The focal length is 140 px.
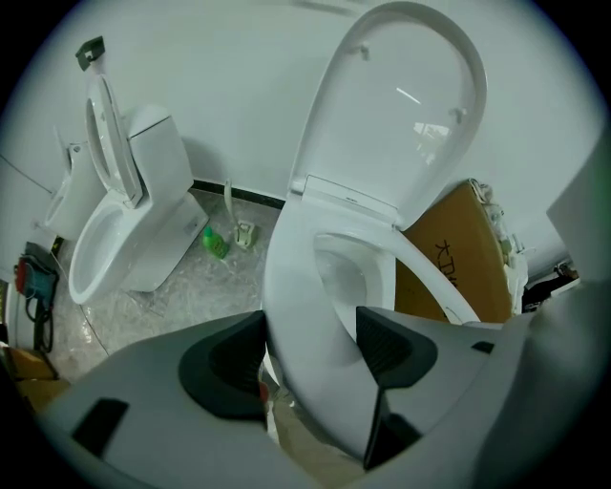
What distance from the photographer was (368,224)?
0.39 m

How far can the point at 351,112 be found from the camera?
0.777 ft

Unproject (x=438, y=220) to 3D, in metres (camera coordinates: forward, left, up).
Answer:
(0.550, -0.638, 0.112)

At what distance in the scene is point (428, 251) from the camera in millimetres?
582

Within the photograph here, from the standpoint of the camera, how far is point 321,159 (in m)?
0.34

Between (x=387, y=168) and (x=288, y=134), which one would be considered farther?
(x=288, y=134)

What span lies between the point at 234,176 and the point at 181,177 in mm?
312

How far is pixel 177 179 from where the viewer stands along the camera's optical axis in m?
0.41

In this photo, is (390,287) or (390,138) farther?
(390,287)

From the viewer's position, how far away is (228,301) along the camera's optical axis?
2.071 ft

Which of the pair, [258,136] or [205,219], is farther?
[205,219]

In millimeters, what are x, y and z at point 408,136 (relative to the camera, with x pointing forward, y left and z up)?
(246, -234, 248)

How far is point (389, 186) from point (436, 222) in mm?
454

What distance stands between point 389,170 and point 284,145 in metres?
0.41

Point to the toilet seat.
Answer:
[287, 268]

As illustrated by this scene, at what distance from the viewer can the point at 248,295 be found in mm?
658

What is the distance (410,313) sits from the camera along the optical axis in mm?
576

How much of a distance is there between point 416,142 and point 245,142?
2.042 feet
